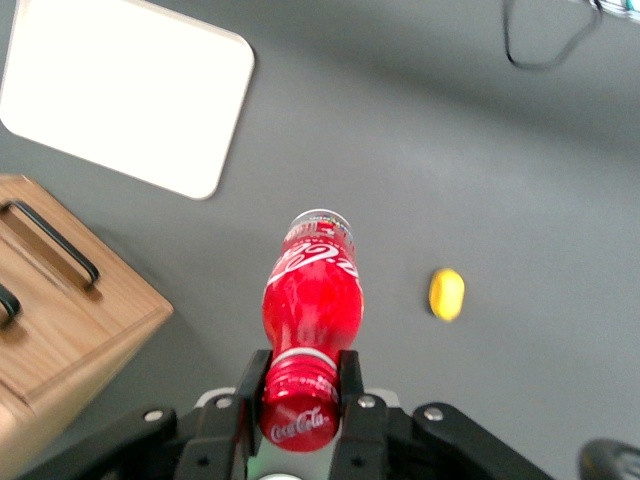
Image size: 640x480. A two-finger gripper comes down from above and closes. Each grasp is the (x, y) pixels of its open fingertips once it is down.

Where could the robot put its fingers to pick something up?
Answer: [[425, 290], [464, 294]]

